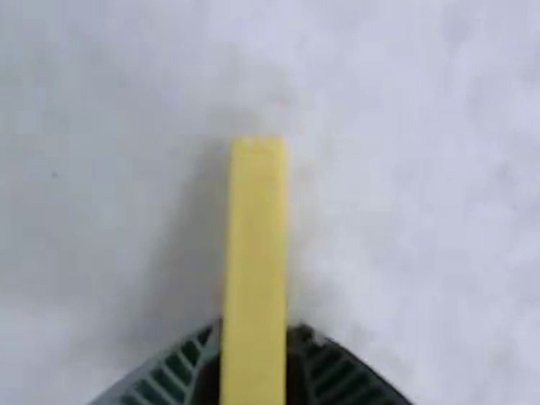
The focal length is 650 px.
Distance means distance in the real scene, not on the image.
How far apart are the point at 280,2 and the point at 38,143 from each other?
0.148 feet

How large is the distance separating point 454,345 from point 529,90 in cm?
4.8

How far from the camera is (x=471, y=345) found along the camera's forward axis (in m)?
0.120

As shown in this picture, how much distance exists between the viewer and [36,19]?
3.92 inches

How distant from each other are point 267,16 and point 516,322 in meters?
0.070

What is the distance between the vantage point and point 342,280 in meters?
0.115

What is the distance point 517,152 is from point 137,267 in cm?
6.7

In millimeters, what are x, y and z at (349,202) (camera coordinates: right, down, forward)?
(13, 0, 110)

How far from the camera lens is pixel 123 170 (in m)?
0.108

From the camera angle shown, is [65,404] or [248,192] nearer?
[248,192]

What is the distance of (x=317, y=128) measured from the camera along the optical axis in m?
0.105

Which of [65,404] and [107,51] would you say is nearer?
[107,51]

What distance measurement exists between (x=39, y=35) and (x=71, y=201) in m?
0.027

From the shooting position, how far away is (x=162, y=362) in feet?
0.345

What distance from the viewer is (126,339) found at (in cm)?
12.0

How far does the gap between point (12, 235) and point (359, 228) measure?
6.0 cm

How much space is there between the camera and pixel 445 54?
0.101 metres

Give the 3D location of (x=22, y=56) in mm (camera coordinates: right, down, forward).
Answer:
(-38, -22, 102)

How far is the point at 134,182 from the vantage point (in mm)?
109

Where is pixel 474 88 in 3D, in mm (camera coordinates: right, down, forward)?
(32, -18, 102)
